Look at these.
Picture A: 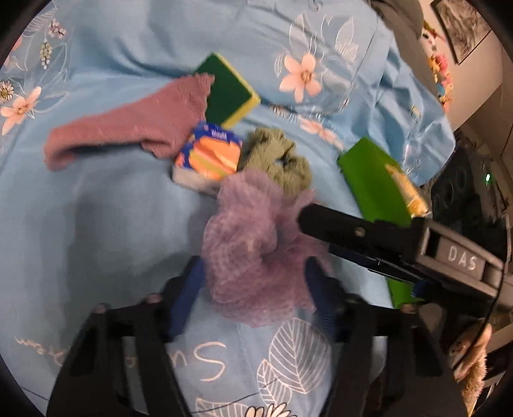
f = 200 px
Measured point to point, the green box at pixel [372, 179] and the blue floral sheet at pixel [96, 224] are 0.34 m apart.
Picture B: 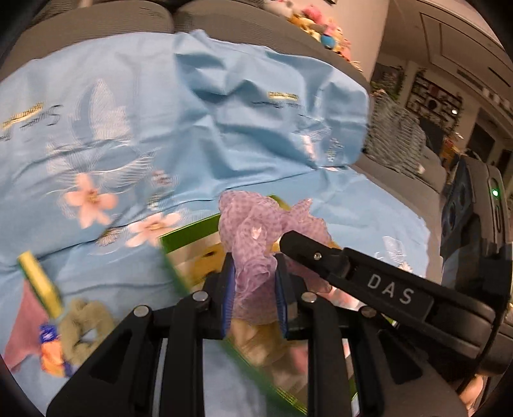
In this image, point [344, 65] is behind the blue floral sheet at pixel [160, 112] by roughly 0.54 m.
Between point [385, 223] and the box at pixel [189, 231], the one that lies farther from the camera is point [385, 223].
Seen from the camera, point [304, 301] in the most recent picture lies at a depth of 0.07 m.
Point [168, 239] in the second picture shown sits 0.22 m from the camera.
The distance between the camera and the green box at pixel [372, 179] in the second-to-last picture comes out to 0.26 m.
